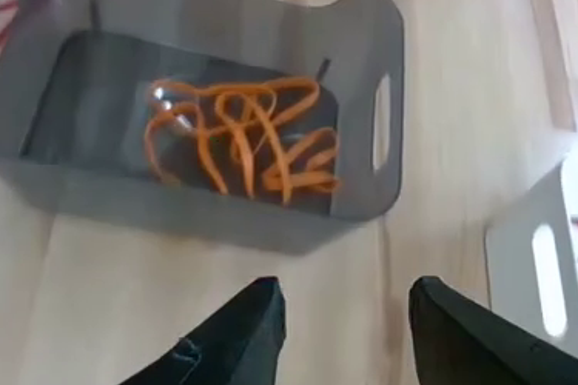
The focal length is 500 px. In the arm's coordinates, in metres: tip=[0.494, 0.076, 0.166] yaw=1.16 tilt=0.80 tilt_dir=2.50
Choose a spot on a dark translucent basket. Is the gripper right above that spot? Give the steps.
Dark translucent basket: pixel (125, 25)
Where the gripper would land: (254, 381)
Error right in the image ≈ -0.090 m
Error up in the image ≈ 0.203 m
Image right, in the arm's axes = (cos(yaw), sin(yaw)) = (cos(1.16), sin(1.16)) = (0.399, 0.917)
Image up, in the arm's axes = (-sin(yaw), cos(yaw)) = (-0.917, 0.399)
Move = error right × image right + error up × image up = -0.090 × (0.399, 0.917) + 0.203 × (-0.917, 0.399) = (-0.222, -0.002) m
Goal = tip + move = (0.494, 0.076) + (-0.222, -0.002) = (0.272, 0.074) m
Length of the move = √((-0.222)² + (-0.002)²) = 0.222 m
Lined up (within 0.02 m)? 0.222 ≥ 0.02, so no
